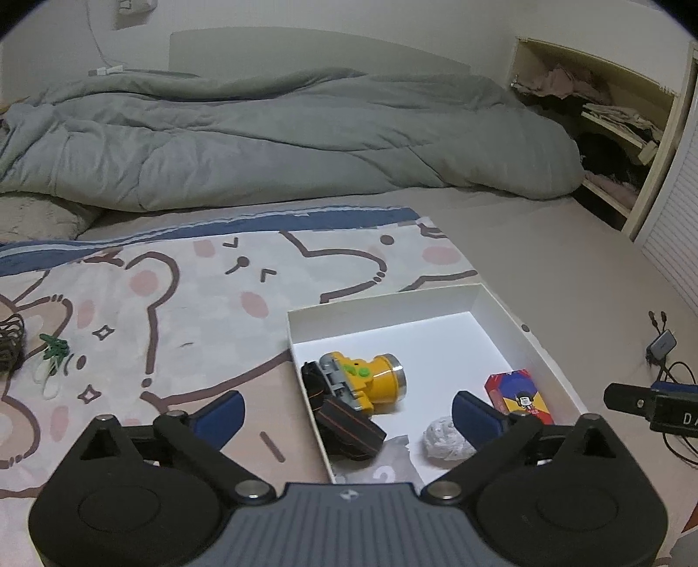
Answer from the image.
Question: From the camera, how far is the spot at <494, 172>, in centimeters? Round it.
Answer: The spot at <494, 172> sits about 78 cm away.

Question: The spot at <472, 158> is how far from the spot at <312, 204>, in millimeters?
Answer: Approximately 467 mm.

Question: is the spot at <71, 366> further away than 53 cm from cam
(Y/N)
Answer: N.

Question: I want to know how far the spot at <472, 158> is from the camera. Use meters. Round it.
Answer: It's roughly 0.75 m from the lens.

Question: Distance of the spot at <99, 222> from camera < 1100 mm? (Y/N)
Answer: Y.

